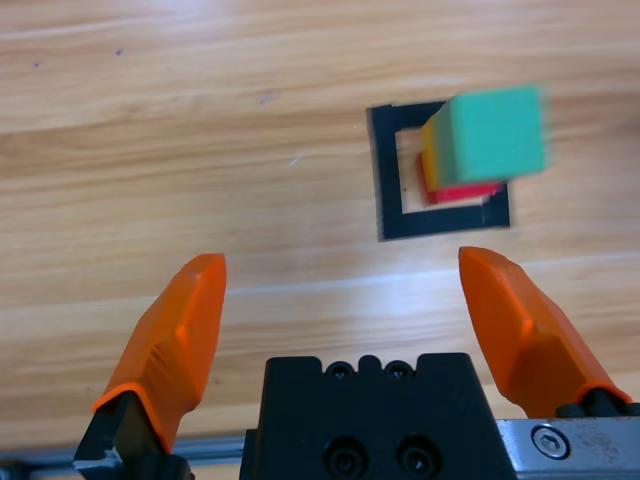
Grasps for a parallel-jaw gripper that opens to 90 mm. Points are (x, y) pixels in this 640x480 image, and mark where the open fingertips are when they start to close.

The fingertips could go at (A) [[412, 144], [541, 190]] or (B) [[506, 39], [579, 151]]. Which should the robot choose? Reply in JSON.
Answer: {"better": "A", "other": "misses"}

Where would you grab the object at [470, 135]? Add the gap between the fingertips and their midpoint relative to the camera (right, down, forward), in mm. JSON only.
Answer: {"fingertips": [[438, 91], [520, 196]], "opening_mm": 85, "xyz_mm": [103, -63, 250]}

